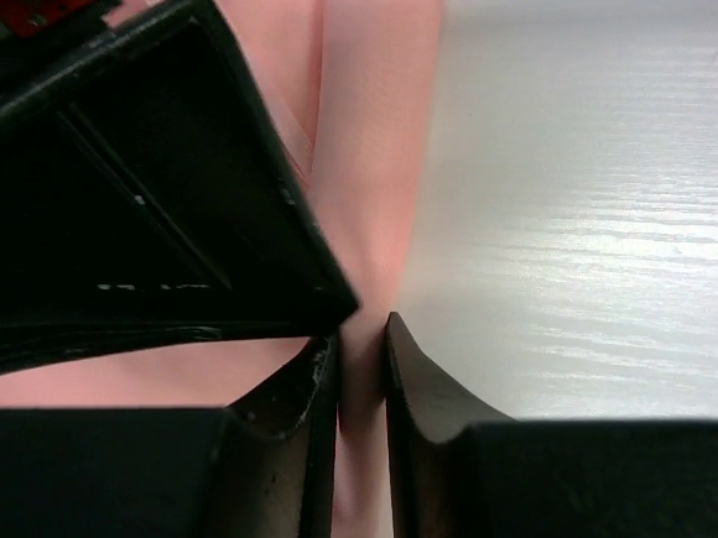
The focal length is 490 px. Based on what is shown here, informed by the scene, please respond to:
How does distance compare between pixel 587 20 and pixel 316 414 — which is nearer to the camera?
pixel 316 414

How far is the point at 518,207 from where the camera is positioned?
0.153m

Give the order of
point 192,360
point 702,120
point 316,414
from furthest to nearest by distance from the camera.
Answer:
point 192,360 > point 702,120 > point 316,414

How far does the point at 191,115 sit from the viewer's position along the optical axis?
78 mm

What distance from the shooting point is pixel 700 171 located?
5.55 inches

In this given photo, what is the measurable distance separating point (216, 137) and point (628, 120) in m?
0.127

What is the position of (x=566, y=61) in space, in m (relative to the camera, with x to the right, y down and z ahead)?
(0.066, -0.066, 0.151)

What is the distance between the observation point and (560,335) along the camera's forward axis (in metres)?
0.148

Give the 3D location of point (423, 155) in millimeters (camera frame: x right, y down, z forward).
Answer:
(21, -38, 160)

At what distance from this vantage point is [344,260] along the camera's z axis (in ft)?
0.528

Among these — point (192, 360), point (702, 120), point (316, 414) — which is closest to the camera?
point (316, 414)

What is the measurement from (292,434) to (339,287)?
0.054m

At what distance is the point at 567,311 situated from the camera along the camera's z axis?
148 millimetres

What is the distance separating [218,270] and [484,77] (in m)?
0.111

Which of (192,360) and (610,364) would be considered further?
(192,360)

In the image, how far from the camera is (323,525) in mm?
85

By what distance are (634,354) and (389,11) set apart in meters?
0.131

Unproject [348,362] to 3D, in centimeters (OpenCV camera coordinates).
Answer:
(-0.3, 2.7, 14.1)

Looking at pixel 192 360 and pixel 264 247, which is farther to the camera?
pixel 192 360

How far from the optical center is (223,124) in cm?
8.1

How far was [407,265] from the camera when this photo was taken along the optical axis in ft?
0.524
